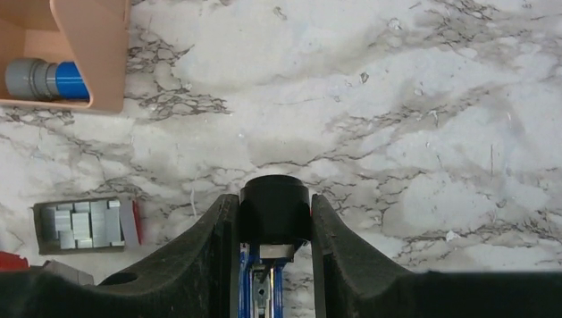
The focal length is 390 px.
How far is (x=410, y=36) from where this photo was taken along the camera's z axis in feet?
0.93

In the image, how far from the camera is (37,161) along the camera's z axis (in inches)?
11.98

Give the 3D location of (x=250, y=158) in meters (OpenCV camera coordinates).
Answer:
(-0.023, 0.000, 0.293)

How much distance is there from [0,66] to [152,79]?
105mm

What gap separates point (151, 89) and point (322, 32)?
137mm

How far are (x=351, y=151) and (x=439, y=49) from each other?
9.9cm

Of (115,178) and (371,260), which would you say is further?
(115,178)

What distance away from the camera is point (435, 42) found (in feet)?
0.92

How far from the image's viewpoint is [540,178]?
0.914 feet

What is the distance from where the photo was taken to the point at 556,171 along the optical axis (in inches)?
10.93

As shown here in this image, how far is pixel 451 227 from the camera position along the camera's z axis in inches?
11.17

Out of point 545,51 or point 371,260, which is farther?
point 545,51

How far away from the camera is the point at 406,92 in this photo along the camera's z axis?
284mm

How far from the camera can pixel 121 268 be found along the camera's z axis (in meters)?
0.30

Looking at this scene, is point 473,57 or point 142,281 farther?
point 473,57

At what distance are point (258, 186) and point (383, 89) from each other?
0.591 feet

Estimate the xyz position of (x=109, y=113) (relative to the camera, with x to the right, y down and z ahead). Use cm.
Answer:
(-13.1, -3.5, 29.9)
